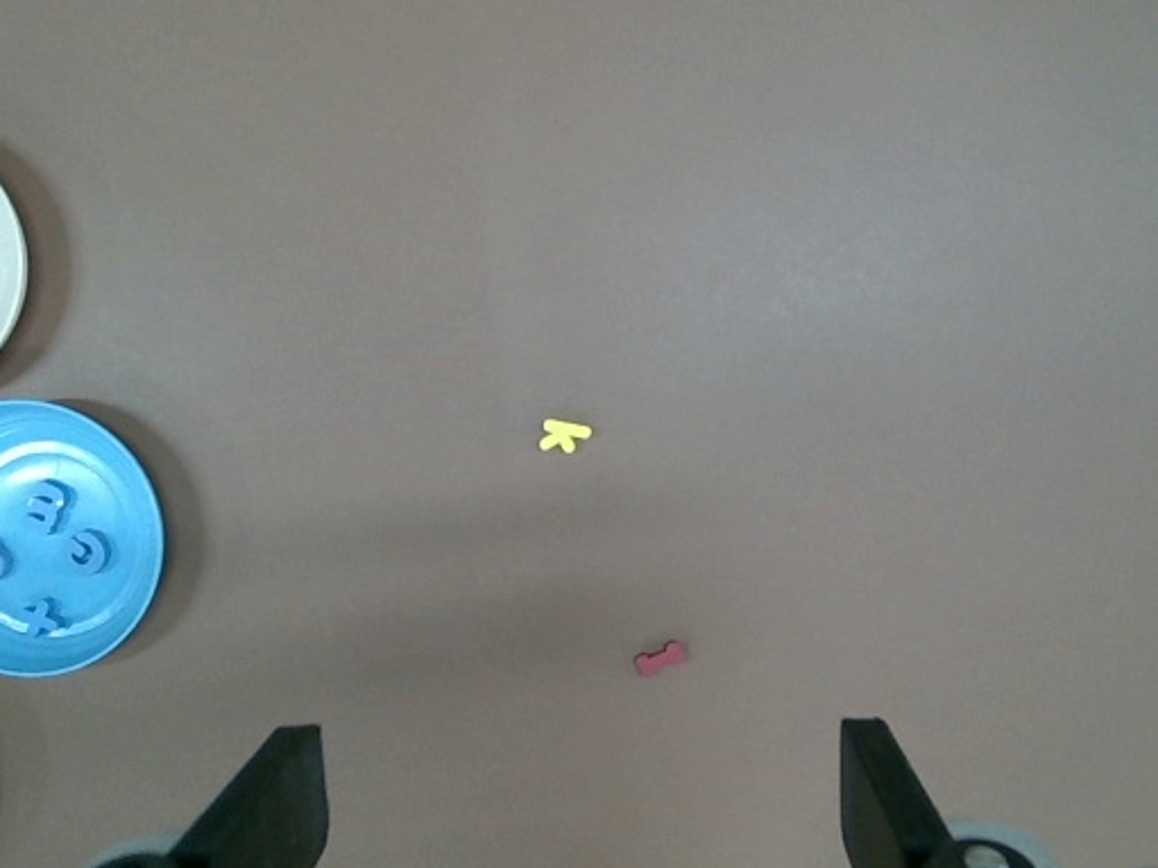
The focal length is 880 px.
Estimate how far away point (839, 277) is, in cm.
60.9
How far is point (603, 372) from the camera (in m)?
0.620
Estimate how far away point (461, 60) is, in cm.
61.1
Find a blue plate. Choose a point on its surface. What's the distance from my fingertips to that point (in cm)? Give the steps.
Where the fingertips would meet: at (581, 737), depth ~ 16.4 cm
Blue plate: at (21, 436), depth ~ 63.1 cm
Ahead = object depth - fingertip depth = 63.1 - 16.4 = 46.7 cm
Right of the fingertips ~ -43.8 cm
Down from the fingertips ~ -4.7 cm
Total distance = sqrt(ahead**2 + right**2 + down**2) = sqrt(46.7**2 + (-43.8)**2 + (-4.7)**2) = 64.2 cm
